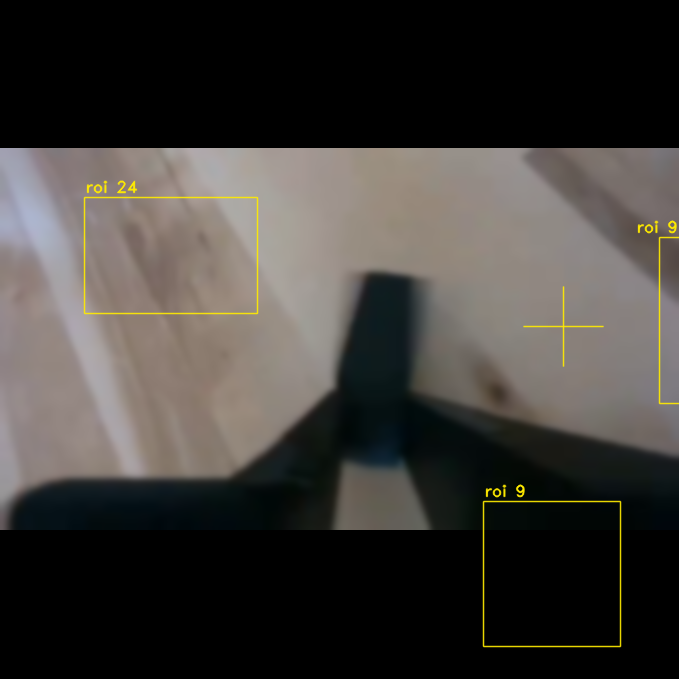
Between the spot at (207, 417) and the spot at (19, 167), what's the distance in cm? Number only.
16.2
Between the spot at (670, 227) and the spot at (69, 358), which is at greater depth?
spot at (69, 358)
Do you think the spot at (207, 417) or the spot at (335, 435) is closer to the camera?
spot at (335, 435)
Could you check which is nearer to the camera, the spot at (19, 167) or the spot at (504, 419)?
spot at (504, 419)
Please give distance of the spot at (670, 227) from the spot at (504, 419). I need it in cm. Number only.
6.6
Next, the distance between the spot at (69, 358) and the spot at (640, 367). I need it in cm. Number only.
19.3
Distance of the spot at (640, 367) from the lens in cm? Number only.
9.0
